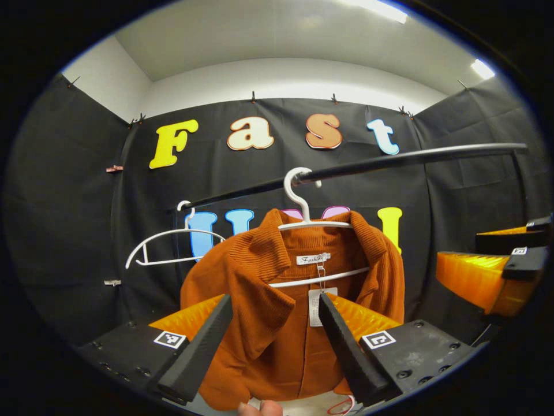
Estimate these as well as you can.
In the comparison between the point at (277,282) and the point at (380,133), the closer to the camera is the point at (277,282).
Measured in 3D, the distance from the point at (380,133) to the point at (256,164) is 754 millimetres.
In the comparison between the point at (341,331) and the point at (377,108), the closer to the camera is the point at (341,331).
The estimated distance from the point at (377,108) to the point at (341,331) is 1354 millimetres.
